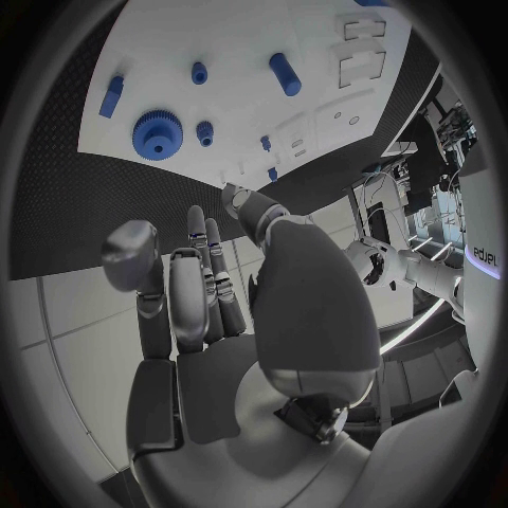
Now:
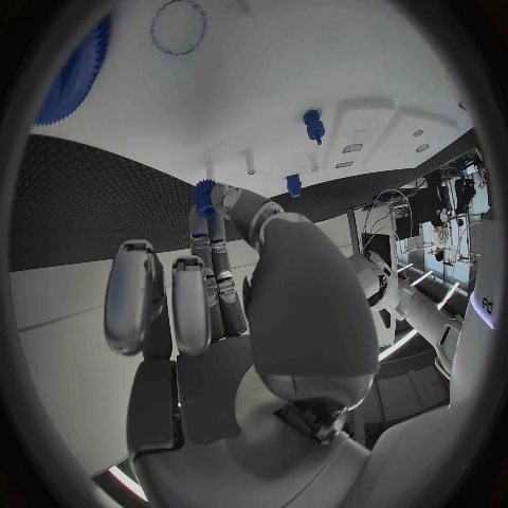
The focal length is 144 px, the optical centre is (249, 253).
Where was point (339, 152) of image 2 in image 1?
[292, 147]
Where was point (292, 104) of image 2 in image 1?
[250, 137]
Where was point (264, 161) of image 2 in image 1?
[248, 165]
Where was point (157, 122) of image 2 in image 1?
[195, 158]
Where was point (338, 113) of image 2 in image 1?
[276, 131]
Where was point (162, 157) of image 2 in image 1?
[196, 173]
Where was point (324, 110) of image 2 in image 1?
[268, 133]
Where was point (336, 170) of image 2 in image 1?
[299, 158]
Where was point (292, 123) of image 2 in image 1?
[255, 144]
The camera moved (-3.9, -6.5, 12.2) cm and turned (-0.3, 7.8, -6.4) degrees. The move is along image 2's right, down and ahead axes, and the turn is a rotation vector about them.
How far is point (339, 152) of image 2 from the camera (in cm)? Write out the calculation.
Same point in image 1: (292, 147)
Lens distortion: too large to triangulate
Depth ≈ 13.6 cm
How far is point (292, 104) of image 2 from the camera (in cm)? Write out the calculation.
Same point in image 1: (250, 137)
Lens distortion: too large to triangulate
Depth ≈ 7.8 cm
